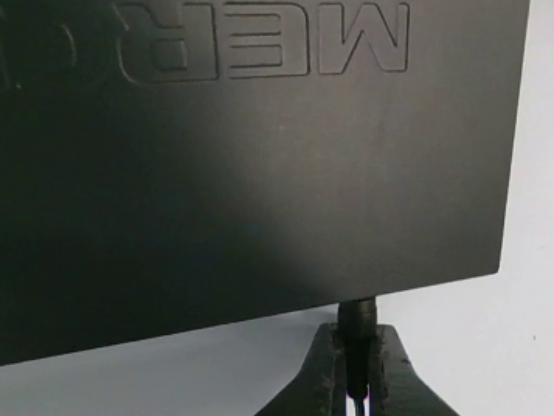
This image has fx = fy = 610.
Input: Is the small black plug located at (357, 314) set back farther from the camera than the spot located at (177, 120)?
Output: yep
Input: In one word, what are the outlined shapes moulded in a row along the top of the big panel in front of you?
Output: Letters
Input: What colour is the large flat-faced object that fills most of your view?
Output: The large flat-faced object is black.
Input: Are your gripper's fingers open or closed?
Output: Your gripper's fingers are closed around something.
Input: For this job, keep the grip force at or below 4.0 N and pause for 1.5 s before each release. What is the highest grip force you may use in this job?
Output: The highest grip force you may use is 4.0 N.
